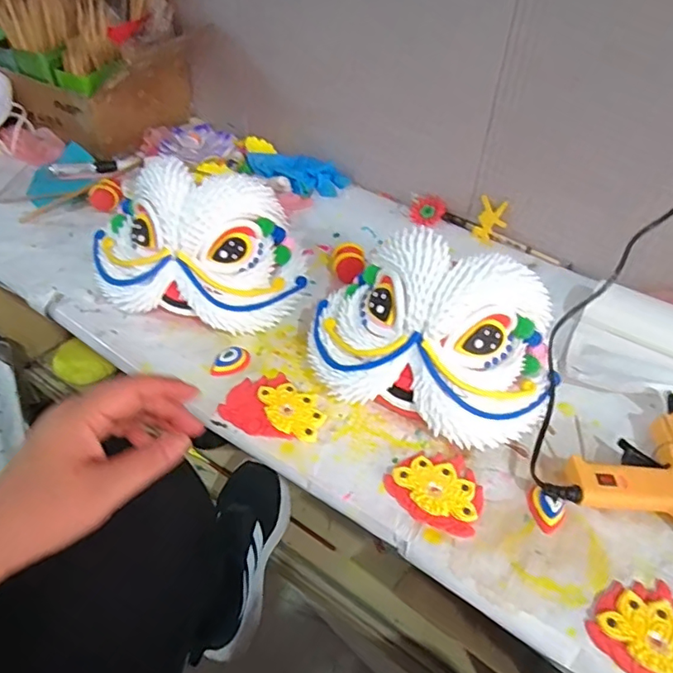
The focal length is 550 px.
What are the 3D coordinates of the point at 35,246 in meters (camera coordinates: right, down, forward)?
(-0.382, -0.114, 0.693)

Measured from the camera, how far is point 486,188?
0.704 m

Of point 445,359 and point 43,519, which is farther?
point 445,359

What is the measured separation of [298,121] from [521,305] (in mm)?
565

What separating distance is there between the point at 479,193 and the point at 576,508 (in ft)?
1.384

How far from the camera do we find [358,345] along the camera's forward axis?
1.589ft

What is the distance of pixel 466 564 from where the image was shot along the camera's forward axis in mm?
415

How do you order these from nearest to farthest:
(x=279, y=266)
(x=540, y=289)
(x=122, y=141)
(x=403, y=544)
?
(x=403, y=544)
(x=540, y=289)
(x=279, y=266)
(x=122, y=141)

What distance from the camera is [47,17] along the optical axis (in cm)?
76.9

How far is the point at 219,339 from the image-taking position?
576 millimetres

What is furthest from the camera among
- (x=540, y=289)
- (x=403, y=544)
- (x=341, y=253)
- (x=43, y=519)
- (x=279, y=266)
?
(x=341, y=253)

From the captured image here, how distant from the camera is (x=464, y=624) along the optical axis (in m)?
0.596

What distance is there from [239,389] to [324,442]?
104 millimetres

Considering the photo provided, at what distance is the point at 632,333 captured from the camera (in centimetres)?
59.2

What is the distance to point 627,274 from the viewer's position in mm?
632

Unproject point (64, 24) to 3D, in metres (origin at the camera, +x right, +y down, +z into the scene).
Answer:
(-0.386, -0.444, 0.777)

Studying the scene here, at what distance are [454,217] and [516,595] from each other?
0.496m

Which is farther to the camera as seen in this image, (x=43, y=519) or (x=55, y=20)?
(x=55, y=20)

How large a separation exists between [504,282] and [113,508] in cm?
33.4

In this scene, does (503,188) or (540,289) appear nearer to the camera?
(540,289)

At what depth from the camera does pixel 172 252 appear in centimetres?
55.1

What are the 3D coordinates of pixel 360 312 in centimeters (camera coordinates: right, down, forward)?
(2.2, -2.2, 51.3)

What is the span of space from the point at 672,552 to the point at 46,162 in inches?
35.25
